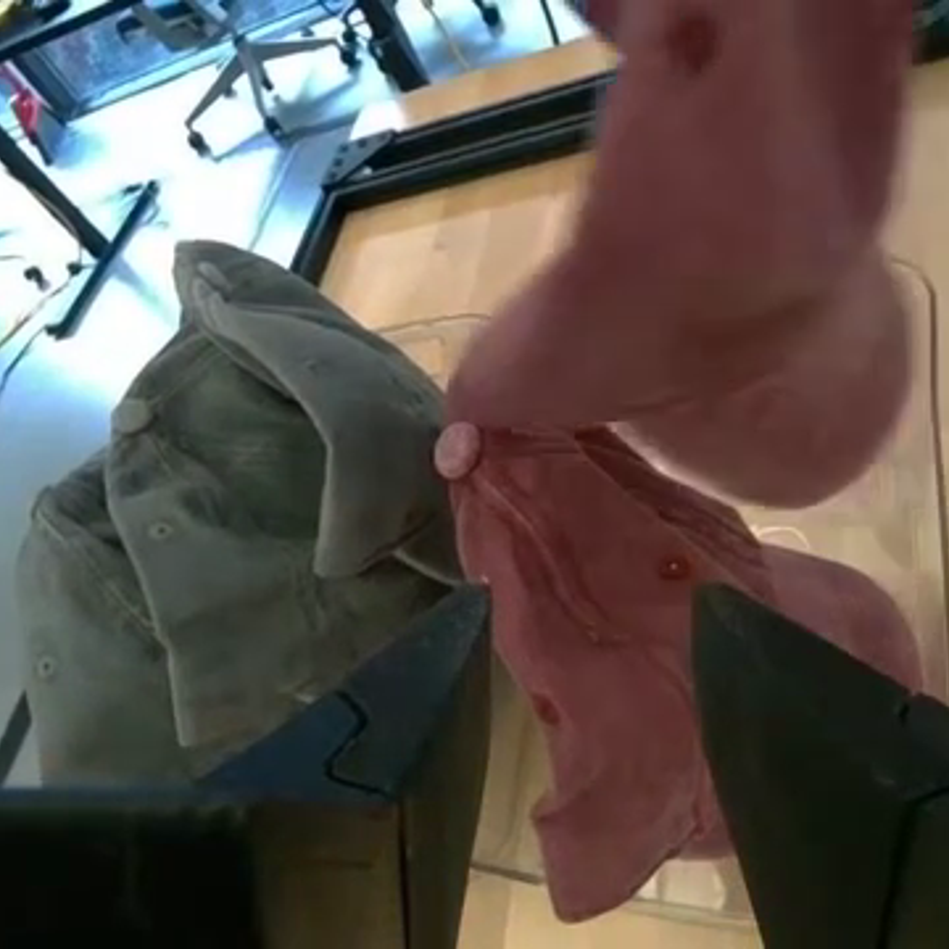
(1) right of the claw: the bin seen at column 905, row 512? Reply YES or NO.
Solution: YES
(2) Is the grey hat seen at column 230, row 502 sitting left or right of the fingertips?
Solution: left
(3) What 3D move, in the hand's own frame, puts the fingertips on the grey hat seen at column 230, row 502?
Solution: left by 10.9 centimeters / down by 5.8 centimeters / forward by 19.4 centimeters
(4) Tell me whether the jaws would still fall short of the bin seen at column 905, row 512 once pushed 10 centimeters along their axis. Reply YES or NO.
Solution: YES
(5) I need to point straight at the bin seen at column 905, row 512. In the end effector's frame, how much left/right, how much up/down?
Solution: right by 17.5 centimeters / down by 9.0 centimeters
